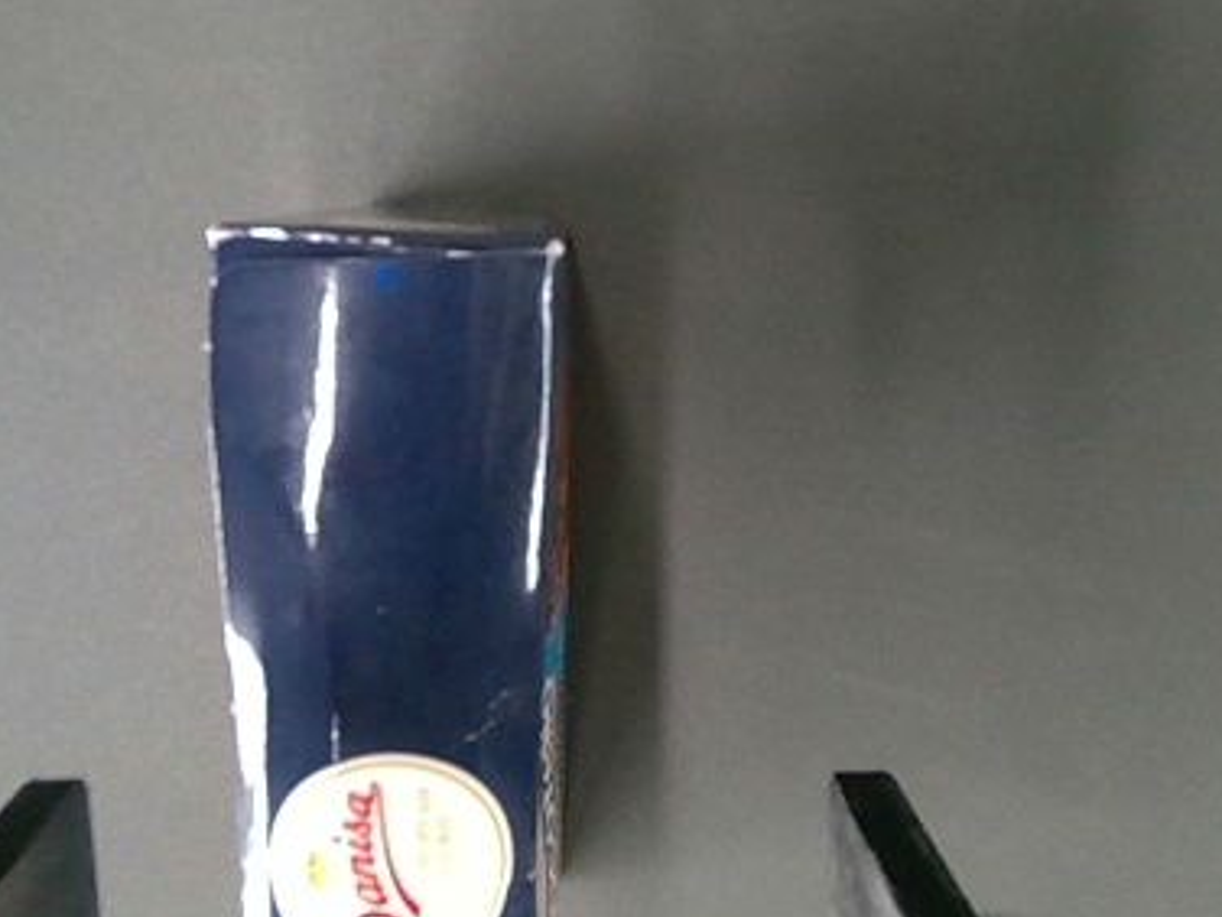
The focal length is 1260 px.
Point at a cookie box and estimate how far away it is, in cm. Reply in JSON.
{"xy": [398, 713], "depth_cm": 14.6}
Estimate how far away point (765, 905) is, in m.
0.284
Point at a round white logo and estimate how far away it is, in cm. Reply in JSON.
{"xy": [398, 866], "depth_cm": 14.9}
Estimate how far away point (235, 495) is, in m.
0.145
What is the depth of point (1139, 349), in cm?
26.6
